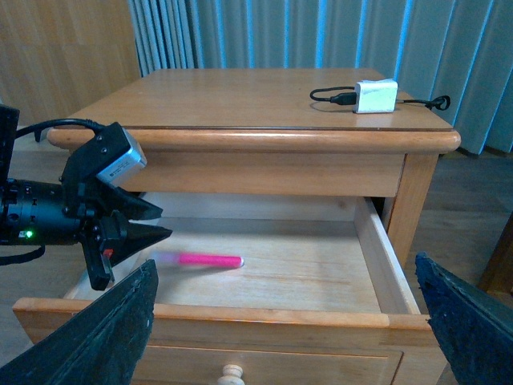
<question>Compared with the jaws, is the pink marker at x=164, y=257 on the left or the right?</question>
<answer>left</answer>
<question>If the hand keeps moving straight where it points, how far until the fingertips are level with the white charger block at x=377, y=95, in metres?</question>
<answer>0.319 m</answer>
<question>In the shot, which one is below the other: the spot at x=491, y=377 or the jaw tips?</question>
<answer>the spot at x=491, y=377</answer>
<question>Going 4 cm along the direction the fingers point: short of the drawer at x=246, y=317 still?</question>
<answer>yes</answer>
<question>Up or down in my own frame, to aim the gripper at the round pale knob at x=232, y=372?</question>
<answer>down</answer>
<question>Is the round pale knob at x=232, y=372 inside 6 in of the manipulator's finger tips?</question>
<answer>no</answer>
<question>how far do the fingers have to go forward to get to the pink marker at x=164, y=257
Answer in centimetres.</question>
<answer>28.4 cm</answer>
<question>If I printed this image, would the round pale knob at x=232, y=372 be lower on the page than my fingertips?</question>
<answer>yes</answer>
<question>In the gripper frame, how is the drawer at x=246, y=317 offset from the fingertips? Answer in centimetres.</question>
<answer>1.7 cm left / 14.1 cm down / 9.6 cm forward</answer>
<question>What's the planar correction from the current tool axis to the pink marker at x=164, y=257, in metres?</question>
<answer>0.145 m left / 0.242 m down</answer>
